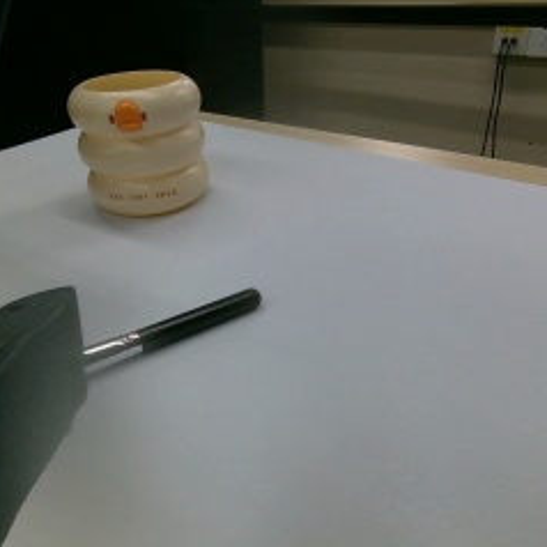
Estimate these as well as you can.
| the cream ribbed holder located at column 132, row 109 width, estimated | 3.8 inches |
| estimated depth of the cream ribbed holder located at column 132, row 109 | 13.9 inches |
